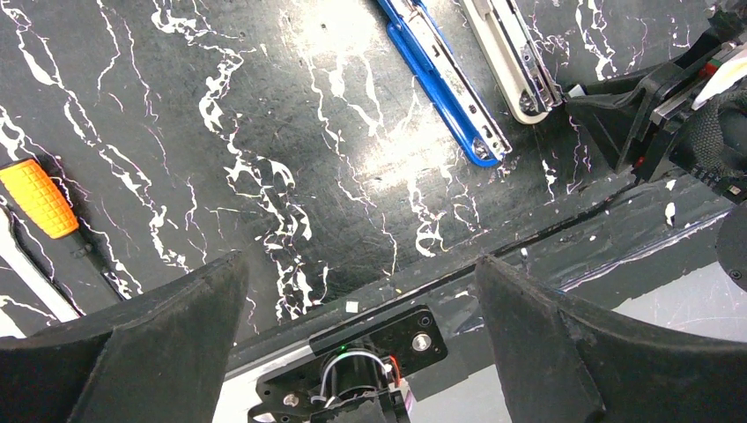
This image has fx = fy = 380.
- How far are you from the orange screwdriver? Measure from the fingertips. (Unit: millimeters) Tell me briefly.
- Around 290 millimetres to the orange screwdriver.
